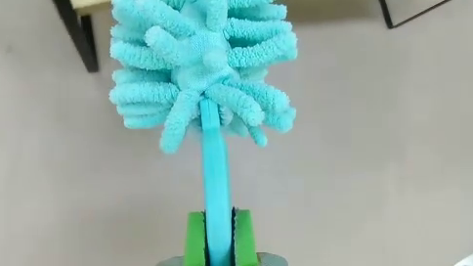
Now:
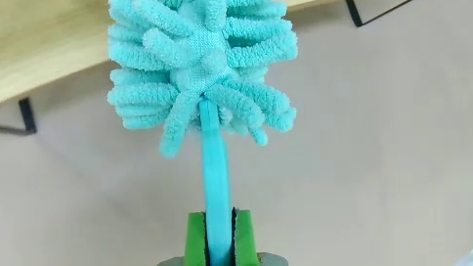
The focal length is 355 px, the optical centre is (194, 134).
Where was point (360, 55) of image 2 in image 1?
[388, 52]
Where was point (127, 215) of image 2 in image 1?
[172, 164]
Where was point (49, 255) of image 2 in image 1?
[86, 196]
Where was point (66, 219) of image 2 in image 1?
[111, 161]
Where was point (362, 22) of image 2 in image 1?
[393, 25]
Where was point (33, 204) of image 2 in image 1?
[79, 142]
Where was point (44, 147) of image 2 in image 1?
[100, 88]
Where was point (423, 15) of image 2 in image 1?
[443, 28]
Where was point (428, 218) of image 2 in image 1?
[438, 212]
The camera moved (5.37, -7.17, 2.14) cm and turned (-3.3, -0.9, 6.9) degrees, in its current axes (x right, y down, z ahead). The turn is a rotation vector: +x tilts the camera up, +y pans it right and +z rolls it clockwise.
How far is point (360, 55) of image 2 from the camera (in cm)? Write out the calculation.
Same point in image 1: (388, 52)
Lens distortion: too large to triangulate
Estimated depth ≈ 39.9 cm
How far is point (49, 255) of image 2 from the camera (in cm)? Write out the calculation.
Same point in image 1: (86, 196)
Lens distortion: too large to triangulate
Estimated depth ≈ 34.3 cm
